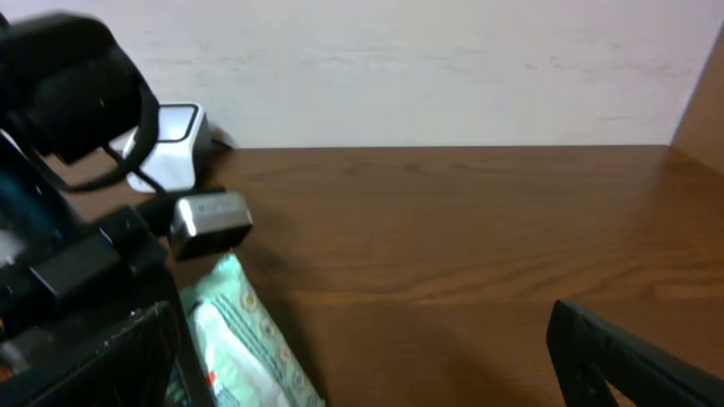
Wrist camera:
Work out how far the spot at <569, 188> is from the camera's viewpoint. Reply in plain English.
Approximately 19.4 in.
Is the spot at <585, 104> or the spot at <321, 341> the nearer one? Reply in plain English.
The spot at <321, 341> sits closer.
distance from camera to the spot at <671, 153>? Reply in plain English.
Depth: 23.3 in.
